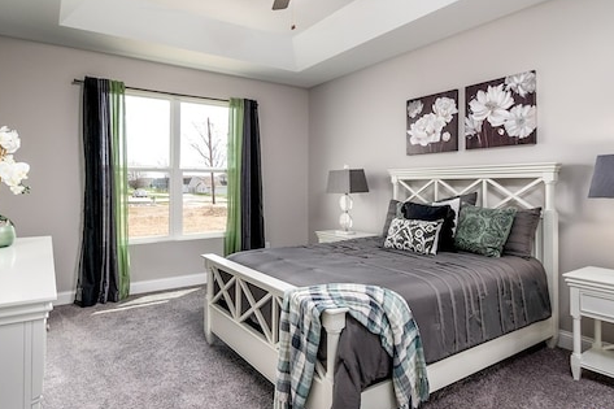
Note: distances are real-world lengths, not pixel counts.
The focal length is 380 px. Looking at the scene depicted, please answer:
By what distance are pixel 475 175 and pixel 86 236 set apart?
3803mm

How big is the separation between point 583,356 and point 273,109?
164 inches

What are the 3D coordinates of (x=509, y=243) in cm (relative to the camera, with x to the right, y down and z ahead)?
(151, 29, 291)

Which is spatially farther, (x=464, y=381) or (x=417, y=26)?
(x=417, y=26)

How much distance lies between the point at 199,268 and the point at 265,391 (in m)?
2.65

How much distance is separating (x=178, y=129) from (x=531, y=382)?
13.4ft

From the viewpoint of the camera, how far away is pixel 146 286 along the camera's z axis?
4239 millimetres

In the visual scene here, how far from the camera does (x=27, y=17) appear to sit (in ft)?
10.2

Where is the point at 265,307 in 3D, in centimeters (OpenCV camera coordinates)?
(-25, 62, 229)

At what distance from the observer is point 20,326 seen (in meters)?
1.11

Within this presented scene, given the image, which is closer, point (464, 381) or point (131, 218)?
point (464, 381)

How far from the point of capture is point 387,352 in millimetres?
1785

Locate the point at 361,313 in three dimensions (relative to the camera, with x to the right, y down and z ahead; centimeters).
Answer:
(24, 48, 171)

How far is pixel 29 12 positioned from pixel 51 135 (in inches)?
45.8

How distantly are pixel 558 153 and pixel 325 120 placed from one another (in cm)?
291

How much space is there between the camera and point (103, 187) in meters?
3.84

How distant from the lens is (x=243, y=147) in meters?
4.78

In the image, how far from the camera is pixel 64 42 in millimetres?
3628

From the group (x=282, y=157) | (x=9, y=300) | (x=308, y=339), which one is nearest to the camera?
(x=9, y=300)

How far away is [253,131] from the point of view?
4850mm

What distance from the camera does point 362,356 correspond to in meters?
1.71

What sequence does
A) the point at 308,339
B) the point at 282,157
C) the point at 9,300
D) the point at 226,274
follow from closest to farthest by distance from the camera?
the point at 9,300 → the point at 308,339 → the point at 226,274 → the point at 282,157

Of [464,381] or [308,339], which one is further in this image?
[464,381]
